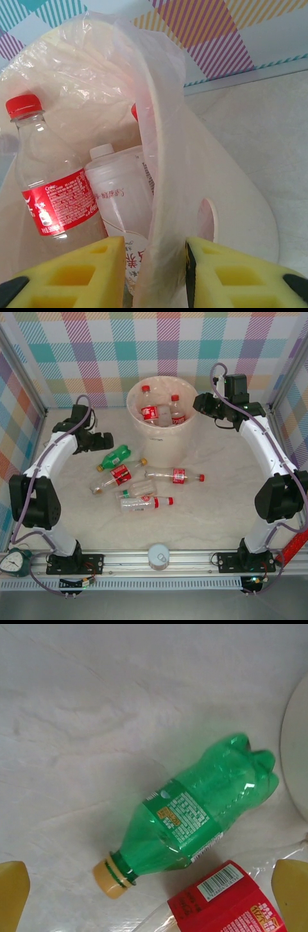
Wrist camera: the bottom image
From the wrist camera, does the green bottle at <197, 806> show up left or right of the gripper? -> right
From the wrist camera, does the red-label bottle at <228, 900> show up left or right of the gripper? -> right
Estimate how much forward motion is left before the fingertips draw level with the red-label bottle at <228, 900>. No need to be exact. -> ~6 cm
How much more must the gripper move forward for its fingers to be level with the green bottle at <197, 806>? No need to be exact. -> ~8 cm
